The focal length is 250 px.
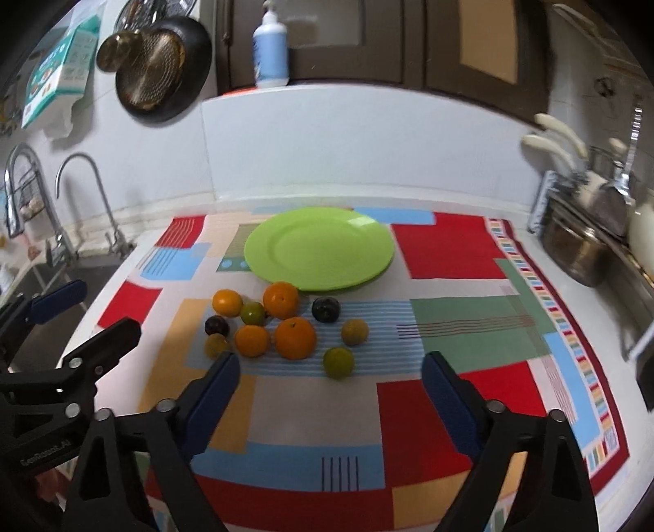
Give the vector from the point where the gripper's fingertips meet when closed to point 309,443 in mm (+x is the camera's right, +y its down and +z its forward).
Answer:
(-19, 96, 47)

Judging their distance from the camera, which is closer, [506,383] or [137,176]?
[506,383]

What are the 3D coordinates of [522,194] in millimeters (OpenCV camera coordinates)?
(445, -201, 435)

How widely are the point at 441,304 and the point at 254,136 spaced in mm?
407

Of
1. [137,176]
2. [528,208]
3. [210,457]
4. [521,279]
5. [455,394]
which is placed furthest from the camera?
[528,208]

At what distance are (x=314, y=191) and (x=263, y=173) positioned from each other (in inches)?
4.09

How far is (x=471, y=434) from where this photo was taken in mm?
60

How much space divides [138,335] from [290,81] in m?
0.48

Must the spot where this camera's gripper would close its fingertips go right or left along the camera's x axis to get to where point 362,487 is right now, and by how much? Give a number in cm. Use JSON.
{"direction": "right", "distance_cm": 2.3}

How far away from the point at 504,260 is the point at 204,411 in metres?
0.47

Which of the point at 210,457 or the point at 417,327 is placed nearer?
the point at 210,457

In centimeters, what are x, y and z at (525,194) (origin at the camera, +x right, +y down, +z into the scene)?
(45.5, -20.3, 43.2)

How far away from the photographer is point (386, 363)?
0.775ft

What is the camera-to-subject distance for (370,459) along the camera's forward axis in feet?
0.54

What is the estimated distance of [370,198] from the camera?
44.9 centimetres

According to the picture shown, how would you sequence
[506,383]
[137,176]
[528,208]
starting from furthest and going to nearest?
[528,208]
[137,176]
[506,383]

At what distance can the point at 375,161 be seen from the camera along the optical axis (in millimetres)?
417

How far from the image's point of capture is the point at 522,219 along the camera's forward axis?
45.8 centimetres

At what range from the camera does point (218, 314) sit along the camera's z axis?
0.930 ft

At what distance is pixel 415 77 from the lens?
0.35 m

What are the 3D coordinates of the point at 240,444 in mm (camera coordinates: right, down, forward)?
(-76, 137, 171)

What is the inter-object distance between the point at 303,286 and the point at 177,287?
19.2cm

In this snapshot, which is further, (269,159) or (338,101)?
(269,159)

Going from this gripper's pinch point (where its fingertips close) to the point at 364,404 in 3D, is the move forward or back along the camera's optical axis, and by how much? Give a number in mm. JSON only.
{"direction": "forward", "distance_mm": 75}

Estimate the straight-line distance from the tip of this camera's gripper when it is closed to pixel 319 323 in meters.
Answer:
0.15

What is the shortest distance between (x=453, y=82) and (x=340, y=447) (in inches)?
24.23

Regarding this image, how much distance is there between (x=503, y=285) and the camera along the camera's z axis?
0.32m
